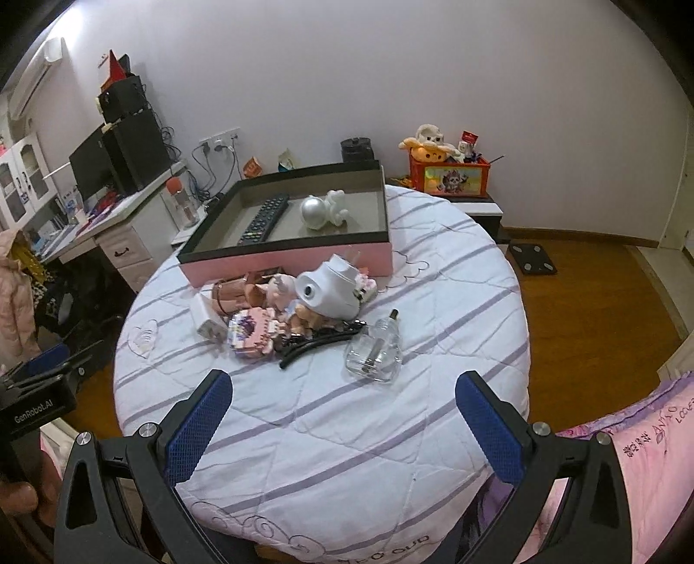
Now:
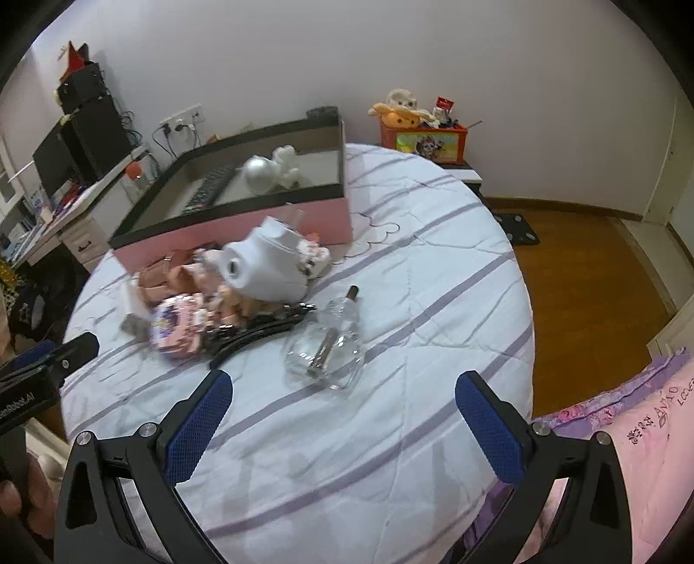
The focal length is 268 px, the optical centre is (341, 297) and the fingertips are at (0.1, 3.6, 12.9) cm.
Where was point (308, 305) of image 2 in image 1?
[361, 322]
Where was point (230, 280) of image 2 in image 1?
[305, 300]
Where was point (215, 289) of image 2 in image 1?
[286, 305]
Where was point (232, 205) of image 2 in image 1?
[300, 240]
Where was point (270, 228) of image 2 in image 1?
[337, 263]
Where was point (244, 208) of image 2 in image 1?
[311, 243]
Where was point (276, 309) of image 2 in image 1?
[336, 324]
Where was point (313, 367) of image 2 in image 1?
[366, 365]
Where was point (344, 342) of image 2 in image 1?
[388, 349]
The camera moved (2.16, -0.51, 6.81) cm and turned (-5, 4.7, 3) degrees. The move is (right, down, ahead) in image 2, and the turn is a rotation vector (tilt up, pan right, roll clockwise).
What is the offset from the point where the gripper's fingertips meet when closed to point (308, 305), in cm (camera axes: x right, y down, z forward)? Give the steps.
Match in image 1: (361, 322)
Lens distortion: small
Corrected for the turn = (361, 322) rotated by (5, -4.7, -3) degrees = (340, 298)
Disparity in x = 340 - 308 = 32 px
Pixels from centre = 340 - 341 = -1 px
Depth = (focal length * move right - pixels from centre * move ahead) / disparity = (268 * 2.16 - (-1) * 6.81) / 32 = (578.88 - (-6.81)) / 32 = 585.69 / 32 = 18.3 cm
Right of the camera = (x - centre x) * depth / focal length = (308 - 341) * 18.3 / 268 = -2.3 cm
Down from the camera = (y - centre y) * depth / focal length = (305 - 297) * 18.3 / 268 = 0.5 cm
From the fingertips = (right, down, depth) - fingertips = (-2.3, 0.5, 18.3) - (0.1, 3.6, 12.9) = (-2.4, -3.1, 5.4) cm
Between the fingers? no
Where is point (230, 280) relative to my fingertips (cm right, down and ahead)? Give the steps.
Match in image 1: (305, 300)
Lens distortion: too large to triangulate
Depth by eye: about 16.7 cm
Right of the camera: about -7.4 cm
Down from the camera: about -1.2 cm
From the fingertips = (right, down, depth) - fingertips = (-7.4, -1.2, 16.7) - (0.1, 3.6, 12.9) = (-7.5, -4.8, 3.8) cm
Between the fingers? no
